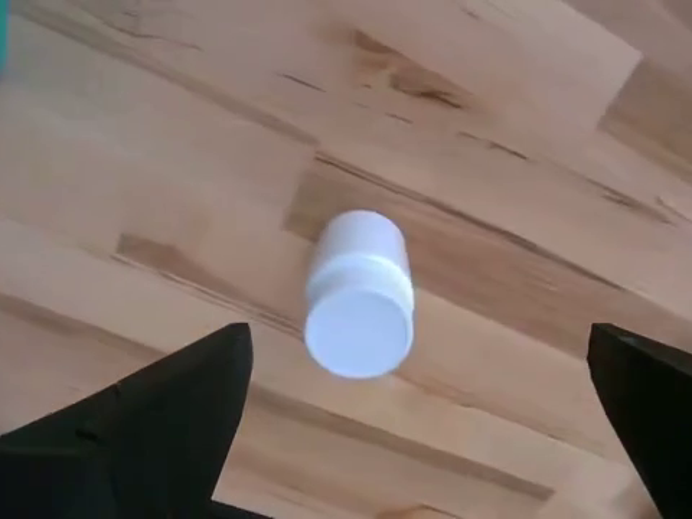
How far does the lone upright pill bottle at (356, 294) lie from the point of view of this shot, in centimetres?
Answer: 14.9 cm or so.
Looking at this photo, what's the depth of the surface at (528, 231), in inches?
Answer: The surface at (528, 231) sits about 8.3 in away.
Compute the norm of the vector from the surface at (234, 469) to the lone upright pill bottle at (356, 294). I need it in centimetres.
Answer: That's roughly 19.0 cm.
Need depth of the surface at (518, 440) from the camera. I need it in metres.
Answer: Its depth is about 0.265 m.
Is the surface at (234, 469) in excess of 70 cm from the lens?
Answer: nope
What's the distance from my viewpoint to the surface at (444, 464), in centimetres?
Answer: Looks like 27.7 cm.
